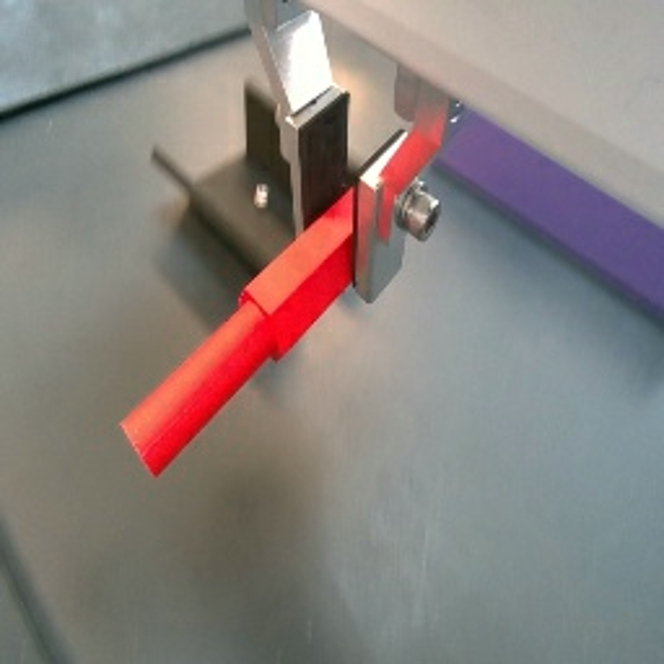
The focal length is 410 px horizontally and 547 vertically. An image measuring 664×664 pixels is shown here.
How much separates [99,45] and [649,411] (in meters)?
0.474

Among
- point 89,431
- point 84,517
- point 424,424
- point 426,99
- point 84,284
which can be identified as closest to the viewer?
point 426,99

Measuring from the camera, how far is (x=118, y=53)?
14.38 inches

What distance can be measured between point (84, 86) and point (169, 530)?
323 mm

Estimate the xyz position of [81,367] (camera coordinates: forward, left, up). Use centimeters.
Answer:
(21.8, 13.2, -1.4)

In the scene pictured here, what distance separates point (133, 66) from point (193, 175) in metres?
0.135

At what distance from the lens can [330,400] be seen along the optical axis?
22.5cm

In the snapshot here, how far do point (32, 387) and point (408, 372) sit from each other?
0.672 ft

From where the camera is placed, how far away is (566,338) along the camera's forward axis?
0.271 meters

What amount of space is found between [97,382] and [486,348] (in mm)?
229

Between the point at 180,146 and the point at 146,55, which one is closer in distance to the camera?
the point at 180,146

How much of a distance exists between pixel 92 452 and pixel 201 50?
34.8cm

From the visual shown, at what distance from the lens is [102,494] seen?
18.6 cm

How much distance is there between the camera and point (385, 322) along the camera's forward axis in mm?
260

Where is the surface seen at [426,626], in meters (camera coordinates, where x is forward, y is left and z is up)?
(0.174, -0.044, -0.096)

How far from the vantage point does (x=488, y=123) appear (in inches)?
12.26

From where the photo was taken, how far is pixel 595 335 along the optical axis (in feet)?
0.906

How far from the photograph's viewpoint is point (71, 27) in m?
0.344

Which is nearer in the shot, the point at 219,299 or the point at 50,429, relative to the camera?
the point at 50,429

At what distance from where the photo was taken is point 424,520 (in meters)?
0.197

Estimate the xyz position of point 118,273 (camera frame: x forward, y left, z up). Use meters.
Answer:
(0.254, 0.130, 0.027)

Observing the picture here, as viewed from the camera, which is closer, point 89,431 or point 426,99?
point 426,99

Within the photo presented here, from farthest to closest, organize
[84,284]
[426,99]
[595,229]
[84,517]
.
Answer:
[595,229], [84,284], [84,517], [426,99]
